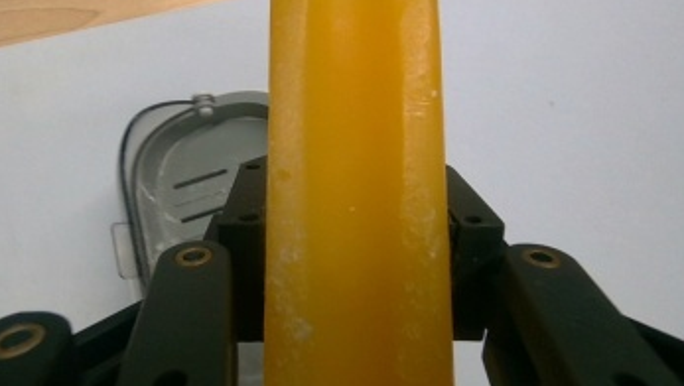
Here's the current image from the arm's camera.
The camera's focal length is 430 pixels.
| the spot at pixel 127,119 range from camera | 0.222 metres. |
| the spot at pixel 83,278 range from camera | 0.193 metres. |
| the spot at pixel 505,255 range from camera | 0.079 metres. |
